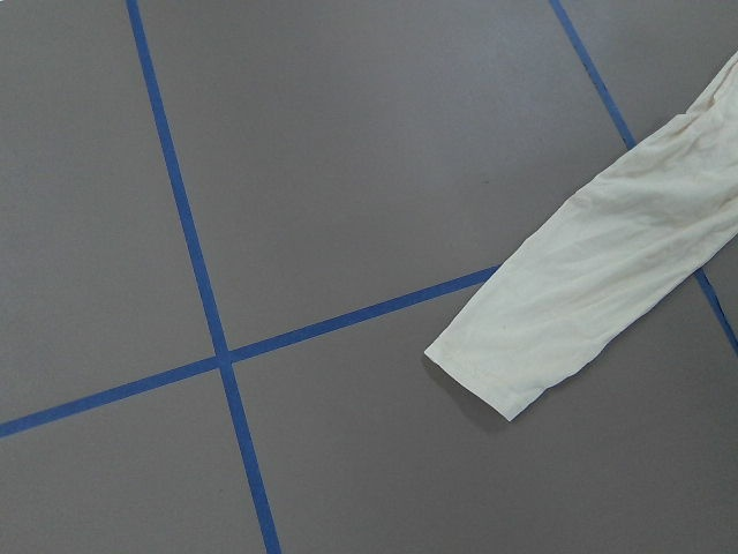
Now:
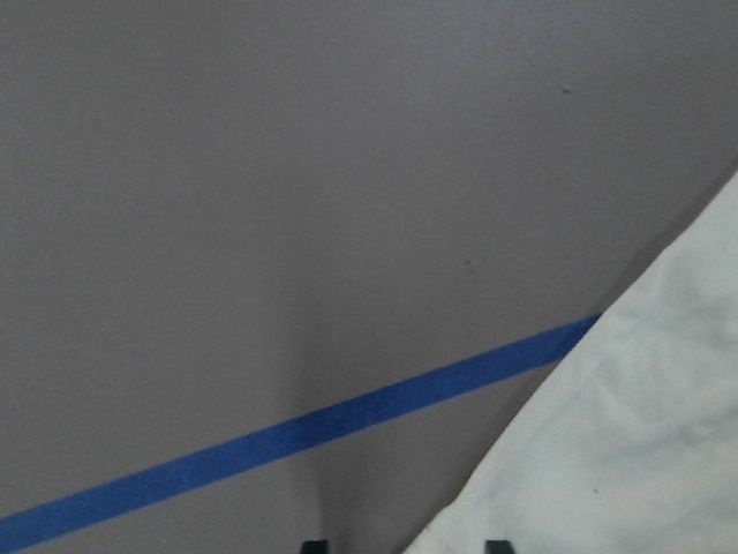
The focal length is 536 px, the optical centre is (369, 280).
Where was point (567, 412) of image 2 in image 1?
[490, 297]
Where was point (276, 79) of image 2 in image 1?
[375, 181]
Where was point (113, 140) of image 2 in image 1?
[318, 205]
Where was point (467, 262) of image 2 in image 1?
[449, 244]
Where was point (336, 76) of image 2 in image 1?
[397, 179]
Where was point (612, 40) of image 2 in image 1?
[504, 161]
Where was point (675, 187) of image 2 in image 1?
[532, 215]
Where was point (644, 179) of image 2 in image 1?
[519, 212]
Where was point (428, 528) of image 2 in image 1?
[437, 337]
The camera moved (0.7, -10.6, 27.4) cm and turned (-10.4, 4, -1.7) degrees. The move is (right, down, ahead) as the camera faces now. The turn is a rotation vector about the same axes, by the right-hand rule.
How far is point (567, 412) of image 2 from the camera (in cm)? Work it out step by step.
Match in image 1: (490, 297)
Lens distortion: small
With the camera's turn undone = (490, 297) rotated by (10.4, -4, 1.7) degrees = (453, 203)
Parallax in y = 203 - 412 = -209 px
Pixels from centre = 203 - 280 = -77 px
Depth = (focal length · move down - pixels from centre · move ahead) / parallax = (536 · (-10.6) - (-77) · 27.4) / (-209) = (-5681.6 - (-2109.8)) / (-209) = -3571.8 / (-209) = 17.1 cm
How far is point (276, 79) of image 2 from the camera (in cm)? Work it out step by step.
Match in image 1: (375, 181)
Lens distortion: small
With the camera's turn undone = (375, 181) rotated by (10.4, -4, 1.7) degrees = (341, 75)
Parallax in x = 341 - 276 = 65 px
Pixels from centre = 341 - 369 = -28 px
Depth = (focal length · move right - pixels from centre · move ahead) / parallax = (536 · 0.7 - (-28) · 27.4) / 65 = (375.2 - (-767.2)) / 65 = 1142.4 / 65 = 17.6 cm
